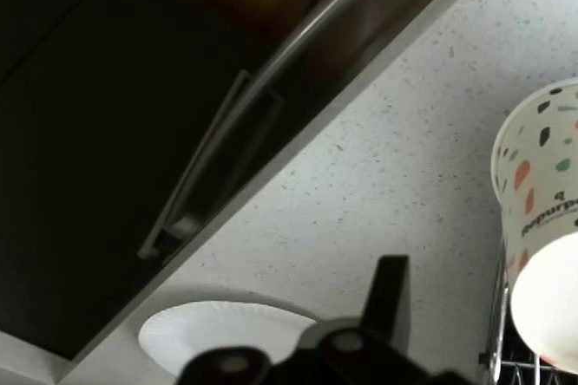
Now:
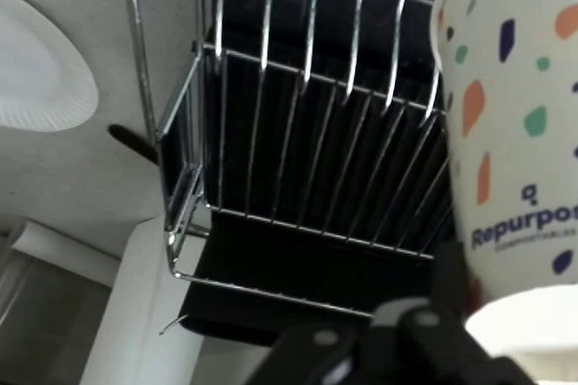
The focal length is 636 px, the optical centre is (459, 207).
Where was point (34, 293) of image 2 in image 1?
out of view
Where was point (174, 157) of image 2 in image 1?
out of view
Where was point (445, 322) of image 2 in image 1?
on the gripper
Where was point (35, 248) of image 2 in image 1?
out of view
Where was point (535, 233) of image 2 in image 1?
moved
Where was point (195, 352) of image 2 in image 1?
out of view
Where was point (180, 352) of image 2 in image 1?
out of view
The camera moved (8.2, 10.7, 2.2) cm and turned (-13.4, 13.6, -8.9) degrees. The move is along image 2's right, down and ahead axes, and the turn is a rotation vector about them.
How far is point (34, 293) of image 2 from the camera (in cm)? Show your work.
In image 1: out of view, so can't triangulate
Estimated depth ≈ 92.9 cm
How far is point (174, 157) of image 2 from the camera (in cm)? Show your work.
In image 1: out of view, so can't triangulate
Estimated depth ≈ 52.2 cm
